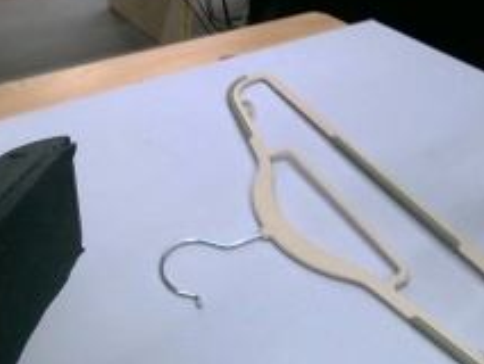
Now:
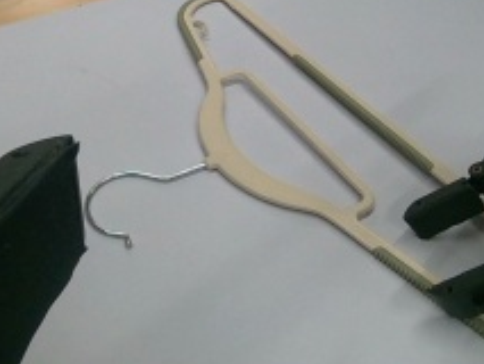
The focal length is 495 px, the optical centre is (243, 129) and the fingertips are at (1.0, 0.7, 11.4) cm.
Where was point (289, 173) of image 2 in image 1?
[334, 245]
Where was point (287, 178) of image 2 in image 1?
[332, 250]
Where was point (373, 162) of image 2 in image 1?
[407, 240]
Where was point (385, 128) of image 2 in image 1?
[416, 207]
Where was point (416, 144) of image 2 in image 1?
[444, 223]
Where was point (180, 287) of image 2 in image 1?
[245, 345]
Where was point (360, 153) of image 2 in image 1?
[394, 230]
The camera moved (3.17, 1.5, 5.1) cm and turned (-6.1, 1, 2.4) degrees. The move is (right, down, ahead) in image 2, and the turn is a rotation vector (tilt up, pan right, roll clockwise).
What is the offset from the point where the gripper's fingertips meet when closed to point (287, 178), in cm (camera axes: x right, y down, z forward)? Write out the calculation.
Match in image 1: (332, 250)
Lens distortion: small
Without the rotation = (332, 250) rotated by (6.1, -1, -2.4) degrees = (325, 192)
Shift in x = 325 − 287 = 38 px
Pixels from centre = 325 − 243 = 82 px
Depth = (focal length × move right − pixels from centre × move ahead) ÷ shift = (495 × 3.17 − 82 × 5.1) ÷ 38 = (1569.15 − 418.2) ÷ 38 = 1150.95 ÷ 38 = 30.3 cm
Right of the camera = (x − centre x) × depth ÷ focal length = (287 − 243) × 30.3 ÷ 495 = 2.7 cm
Down from the camera = (y − centre y) × depth ÷ focal length = (178 − 129) × 30.3 ÷ 495 = 3.0 cm
From the fingertips = (right, down, depth) − fingertips = (2.7, 3.0, 30.3) − (1.0, 0.7, 11.4) = (1.7, 2.3, 18.9) cm
Would the fingertips close on that exact spot? no
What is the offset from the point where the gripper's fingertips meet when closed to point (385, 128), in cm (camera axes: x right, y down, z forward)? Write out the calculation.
Match in image 1: (416, 207)
Lens distortion: small
Without the rotation = (416, 207) rotated by (6.1, -1, -2.4) degrees = (407, 146)
Shift in x = 407 − 385 = 22 px
Pixels from centre = 407 − 243 = 164 px
Depth = (focal length × move right − pixels from centre × move ahead) ÷ shift = (495 × 3.17 − 164 × 5.1) ÷ 22 = (1569.15 − 836.4) ÷ 22 = 732.75 ÷ 22 = 33.3 cm
Right of the camera = (x − centre x) × depth ÷ focal length = (385 − 243) × 33.3 ÷ 495 = 9.6 cm
Down from the camera = (y − centre y) × depth ÷ focal length = (128 − 129) × 33.3 ÷ 495 = -0.1 cm
From the fingertips = (right, down, depth) − fingertips = (9.6, -0.1, 33.3) − (1.0, 0.7, 11.4) = (8.6, -0.8, 21.9) cm
Would the fingertips close on that exact spot? no
